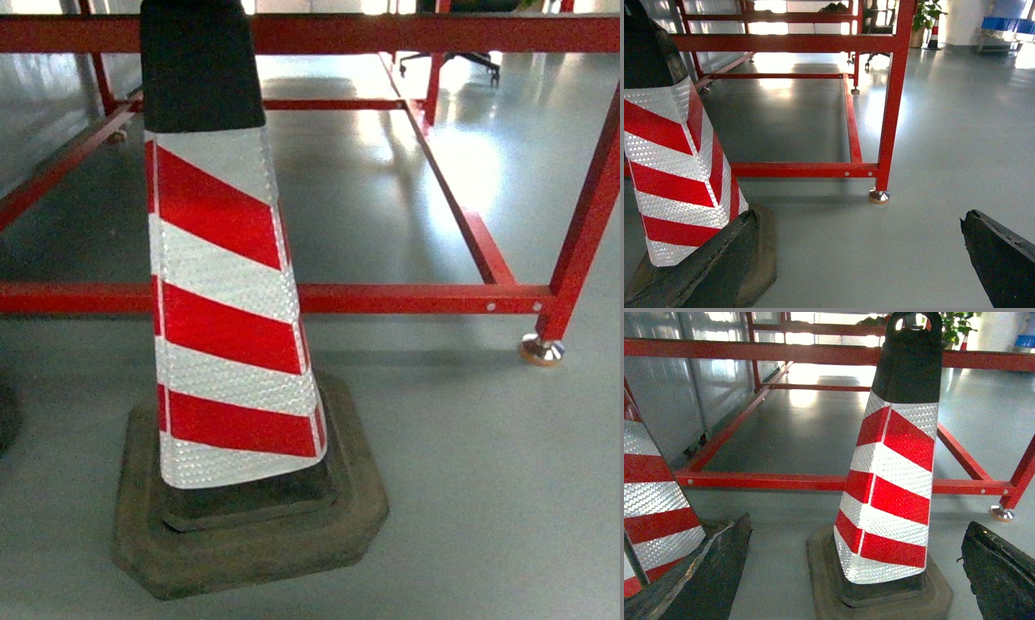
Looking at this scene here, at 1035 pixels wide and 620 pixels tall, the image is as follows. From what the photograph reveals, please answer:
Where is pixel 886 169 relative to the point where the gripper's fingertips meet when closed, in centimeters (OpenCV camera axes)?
(17.4, 1.4, 79.8)

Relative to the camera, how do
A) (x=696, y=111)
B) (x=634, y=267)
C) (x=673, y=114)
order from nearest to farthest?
(x=673, y=114) → (x=696, y=111) → (x=634, y=267)

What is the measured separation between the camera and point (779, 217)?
89.9 cm

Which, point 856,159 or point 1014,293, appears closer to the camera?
point 1014,293

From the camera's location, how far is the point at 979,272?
0.09m

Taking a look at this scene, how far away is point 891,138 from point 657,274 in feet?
2.44

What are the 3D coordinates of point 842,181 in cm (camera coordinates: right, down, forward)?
(3.7, 9.2, 107.3)

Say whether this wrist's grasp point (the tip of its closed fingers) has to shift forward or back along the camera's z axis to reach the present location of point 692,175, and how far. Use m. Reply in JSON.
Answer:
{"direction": "forward", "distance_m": 0.442}

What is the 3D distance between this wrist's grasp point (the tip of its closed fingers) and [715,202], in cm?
56.0

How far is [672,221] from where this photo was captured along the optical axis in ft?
1.89

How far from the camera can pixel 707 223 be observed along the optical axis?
1.949ft

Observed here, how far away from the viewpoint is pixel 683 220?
0.58 metres

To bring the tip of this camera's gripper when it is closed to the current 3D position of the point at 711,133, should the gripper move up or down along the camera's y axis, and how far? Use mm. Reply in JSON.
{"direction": "up", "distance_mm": 87}

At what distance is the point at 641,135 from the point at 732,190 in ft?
0.85

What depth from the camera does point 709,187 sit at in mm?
564

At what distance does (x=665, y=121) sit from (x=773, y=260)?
453 millimetres

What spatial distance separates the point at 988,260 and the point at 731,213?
2.124ft

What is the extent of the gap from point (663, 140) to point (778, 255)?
1.460 ft

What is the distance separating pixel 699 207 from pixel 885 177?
0.59 meters

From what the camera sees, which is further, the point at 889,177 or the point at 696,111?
the point at 889,177

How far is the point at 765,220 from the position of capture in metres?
0.85

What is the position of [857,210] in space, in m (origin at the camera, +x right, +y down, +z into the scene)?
(0.087, 0.185, 0.924)

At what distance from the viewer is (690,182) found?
54.8 centimetres

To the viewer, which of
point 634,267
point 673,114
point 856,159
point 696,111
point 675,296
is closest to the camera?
point 675,296

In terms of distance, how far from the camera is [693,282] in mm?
63

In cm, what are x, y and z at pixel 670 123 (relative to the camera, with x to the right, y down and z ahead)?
(-31.2, -6.8, 49.4)
